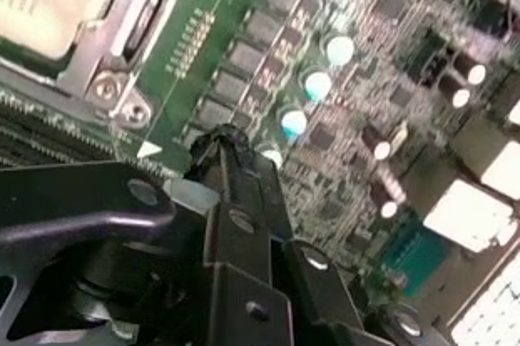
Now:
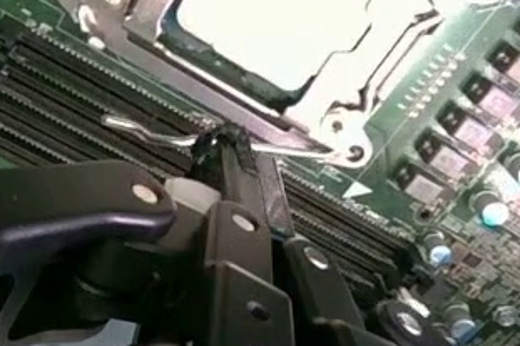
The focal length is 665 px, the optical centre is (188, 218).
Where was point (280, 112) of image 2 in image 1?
[53, 80]
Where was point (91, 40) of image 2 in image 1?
out of view
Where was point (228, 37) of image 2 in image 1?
out of view
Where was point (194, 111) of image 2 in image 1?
out of view
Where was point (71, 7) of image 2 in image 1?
out of view
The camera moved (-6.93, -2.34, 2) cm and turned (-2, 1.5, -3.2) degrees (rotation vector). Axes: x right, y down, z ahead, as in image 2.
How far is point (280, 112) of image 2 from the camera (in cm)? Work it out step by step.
In image 1: (53, 80)
Lens distortion: small
Corrected for the turn = (53, 80) rotated by (2, -1.5, 3.2) degrees = (42, 47)
Shift in x = 42 − 280 = -238 px
Pixels from centre = 42 − 188 = -146 px
Depth = (focal length × move right − pixels from centre × move ahead) ÷ shift = (665 × (-6.93) − (-146) × 2) ÷ (-238) = (-4608.45 − (-292)) ÷ (-238) = -4316.45 ÷ (-238) = 18.1 cm
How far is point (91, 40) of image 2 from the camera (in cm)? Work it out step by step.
In image 1: out of view, so can't triangulate
Estimated depth ≈ 17.4 cm
